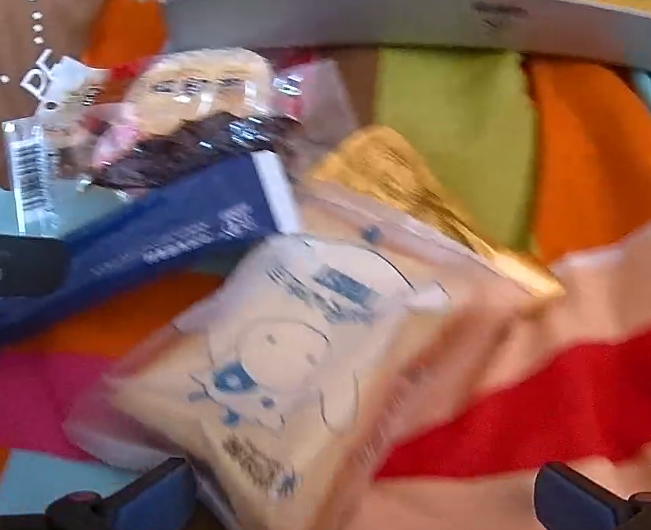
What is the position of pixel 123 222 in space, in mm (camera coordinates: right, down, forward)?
(-75, -17, 187)

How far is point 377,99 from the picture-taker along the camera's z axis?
235mm

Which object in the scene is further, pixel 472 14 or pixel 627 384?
pixel 472 14

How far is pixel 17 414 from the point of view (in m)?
0.165

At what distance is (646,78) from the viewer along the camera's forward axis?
23.8 centimetres

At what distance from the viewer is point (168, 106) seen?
0.224m

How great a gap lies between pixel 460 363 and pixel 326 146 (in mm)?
104

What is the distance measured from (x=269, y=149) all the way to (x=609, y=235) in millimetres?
146

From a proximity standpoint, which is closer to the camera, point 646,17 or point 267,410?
point 267,410

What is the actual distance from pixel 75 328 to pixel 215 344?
7.1 centimetres

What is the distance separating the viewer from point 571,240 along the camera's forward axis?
0.205 meters

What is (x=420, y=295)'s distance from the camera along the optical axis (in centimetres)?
16.0

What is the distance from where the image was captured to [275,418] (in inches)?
5.33

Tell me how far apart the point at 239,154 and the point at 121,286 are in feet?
0.223

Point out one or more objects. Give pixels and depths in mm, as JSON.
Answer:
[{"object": "toast pack", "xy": [283, 371], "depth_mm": 147}]

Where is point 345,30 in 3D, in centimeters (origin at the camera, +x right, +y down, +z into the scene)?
(0.8, -11.7, 24.5)

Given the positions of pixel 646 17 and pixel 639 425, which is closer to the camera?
pixel 639 425

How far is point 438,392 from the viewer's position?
0.177 meters
